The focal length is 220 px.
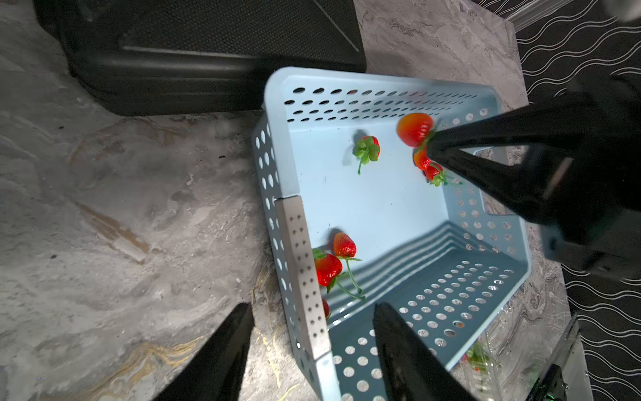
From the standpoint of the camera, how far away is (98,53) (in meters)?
0.10

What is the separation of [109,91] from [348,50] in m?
0.15

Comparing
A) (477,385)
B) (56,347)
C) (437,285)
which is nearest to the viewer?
(56,347)

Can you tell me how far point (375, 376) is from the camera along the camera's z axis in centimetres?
16.8

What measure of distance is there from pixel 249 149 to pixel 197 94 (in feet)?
0.20

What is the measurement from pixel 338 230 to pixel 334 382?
118 mm

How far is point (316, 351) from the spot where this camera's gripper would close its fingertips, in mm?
53

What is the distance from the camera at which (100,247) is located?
0.454 feet

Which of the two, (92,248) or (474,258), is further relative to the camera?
(474,258)

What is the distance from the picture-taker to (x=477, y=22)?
473 mm

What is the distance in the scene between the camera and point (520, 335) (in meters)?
0.42

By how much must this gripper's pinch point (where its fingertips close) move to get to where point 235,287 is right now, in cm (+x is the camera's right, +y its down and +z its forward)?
(-6.4, 2.0, 8.1)

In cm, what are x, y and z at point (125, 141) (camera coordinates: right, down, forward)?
(-12.8, -3.1, 14.9)

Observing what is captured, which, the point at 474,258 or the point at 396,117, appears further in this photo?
the point at 474,258

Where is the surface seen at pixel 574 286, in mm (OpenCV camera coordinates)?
(675, 232, 585)

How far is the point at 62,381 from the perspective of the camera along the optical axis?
0.13 metres

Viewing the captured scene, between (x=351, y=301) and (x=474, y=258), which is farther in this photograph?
(x=474, y=258)

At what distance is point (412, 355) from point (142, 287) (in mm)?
165

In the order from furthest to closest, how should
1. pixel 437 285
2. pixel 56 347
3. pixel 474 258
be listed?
pixel 474 258, pixel 437 285, pixel 56 347

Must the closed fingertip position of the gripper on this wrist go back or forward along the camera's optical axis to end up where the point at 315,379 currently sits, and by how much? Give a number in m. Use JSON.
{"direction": "forward", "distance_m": 0.045}

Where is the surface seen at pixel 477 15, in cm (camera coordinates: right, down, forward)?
(34.6, -35.5, 48.0)

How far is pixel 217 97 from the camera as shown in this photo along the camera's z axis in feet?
0.49

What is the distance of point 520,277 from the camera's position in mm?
251

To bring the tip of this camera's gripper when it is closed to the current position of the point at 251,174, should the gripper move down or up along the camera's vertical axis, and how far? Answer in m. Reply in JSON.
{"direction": "up", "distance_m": 0.064}

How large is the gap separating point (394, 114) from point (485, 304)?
0.668 ft

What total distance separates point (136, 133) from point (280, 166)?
0.11 m

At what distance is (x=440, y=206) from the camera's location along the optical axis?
1.070 feet
